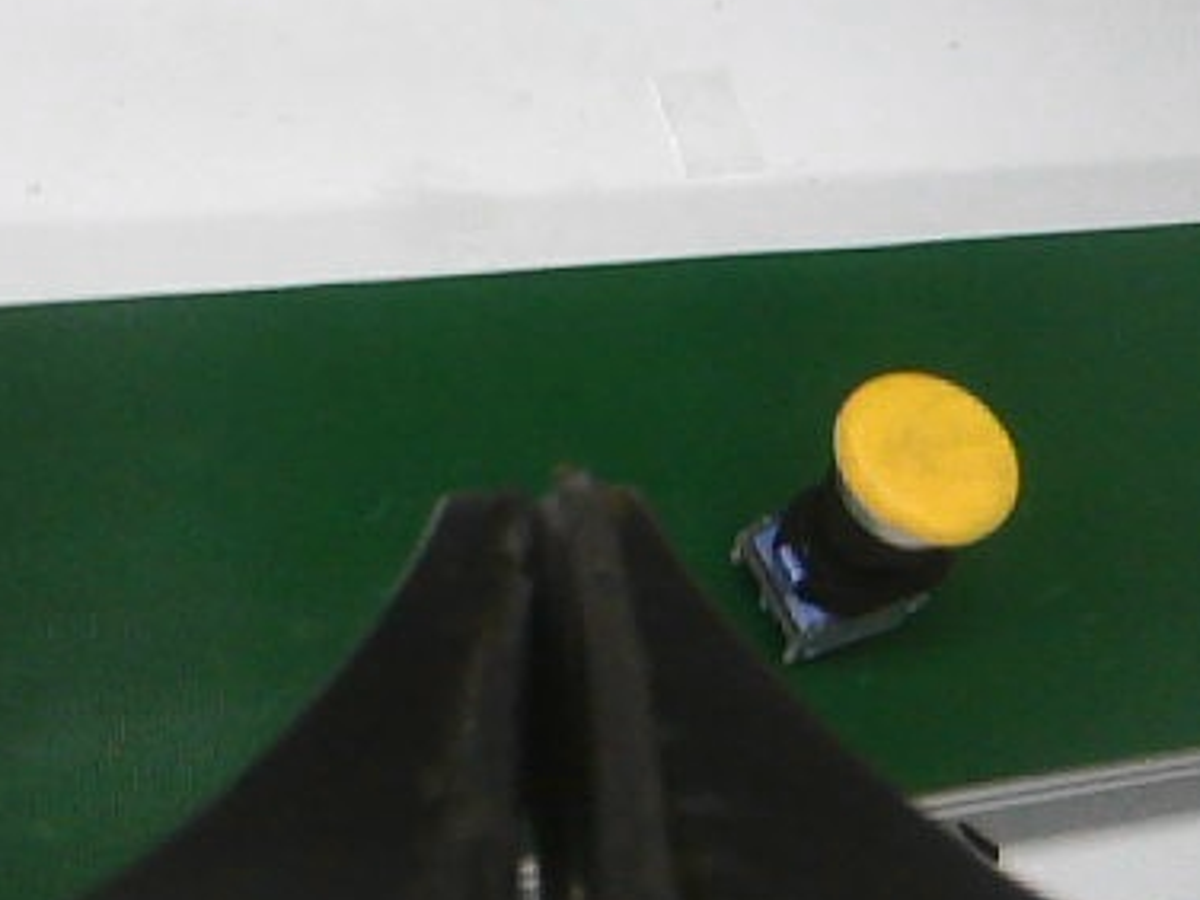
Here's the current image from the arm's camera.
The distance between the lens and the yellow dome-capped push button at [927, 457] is 12 inches.
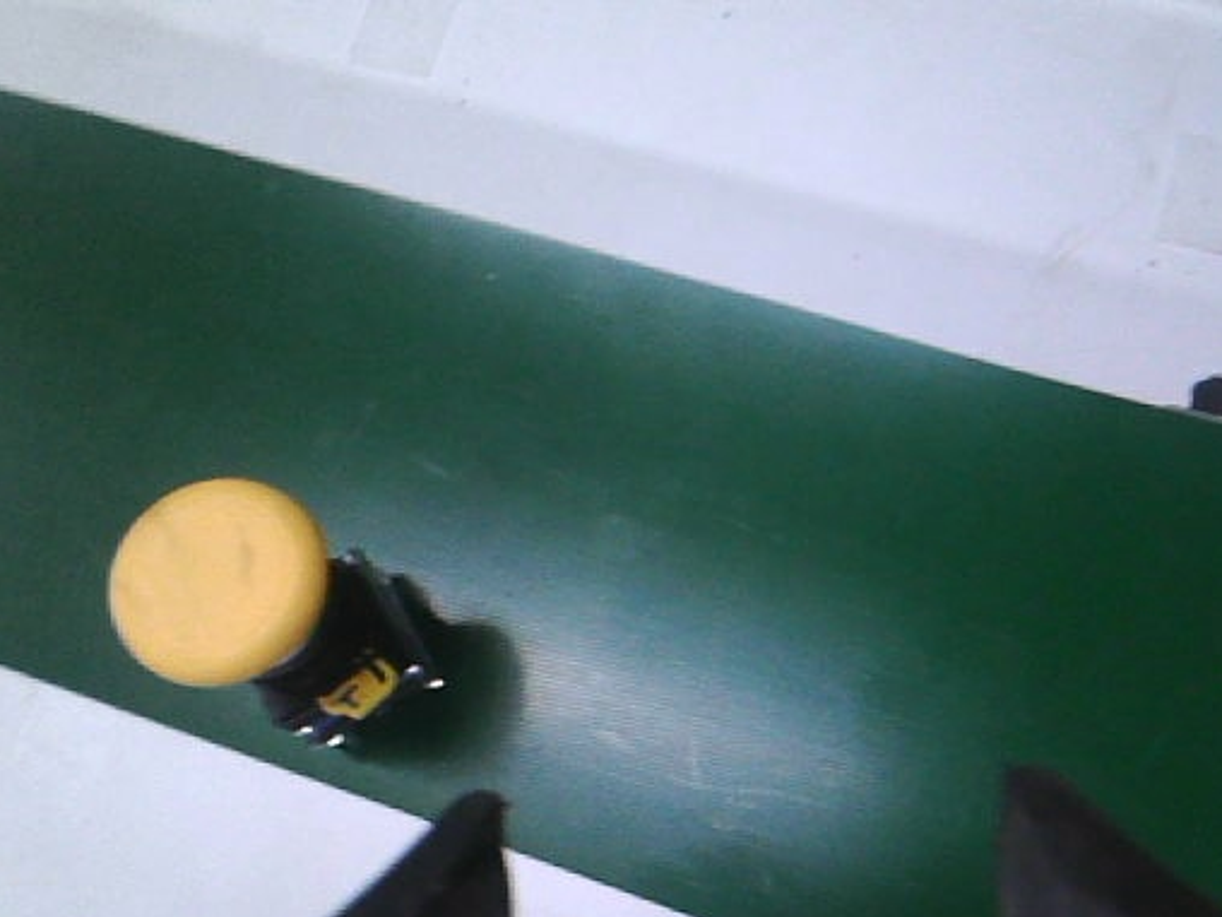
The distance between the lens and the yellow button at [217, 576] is 8 inches.
